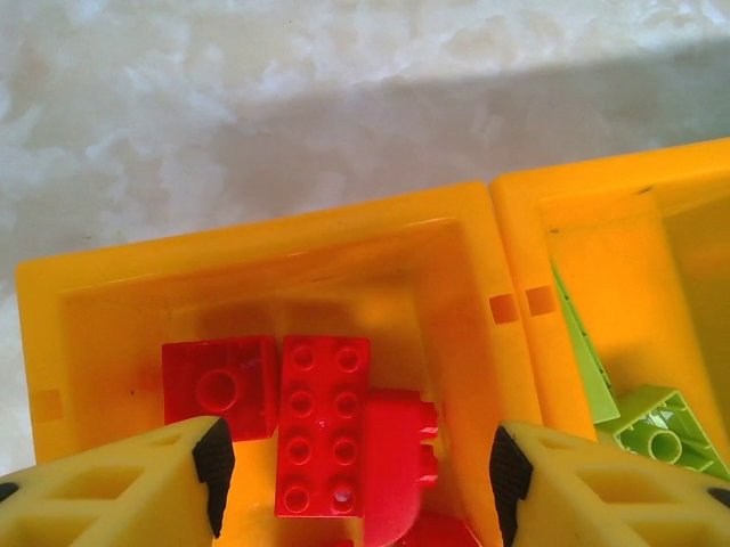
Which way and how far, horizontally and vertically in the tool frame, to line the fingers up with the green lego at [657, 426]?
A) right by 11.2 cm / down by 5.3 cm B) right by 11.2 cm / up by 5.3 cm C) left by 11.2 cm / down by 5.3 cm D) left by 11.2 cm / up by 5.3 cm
A) right by 11.2 cm / down by 5.3 cm
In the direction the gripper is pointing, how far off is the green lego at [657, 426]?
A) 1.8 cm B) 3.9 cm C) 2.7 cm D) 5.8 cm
D) 5.8 cm
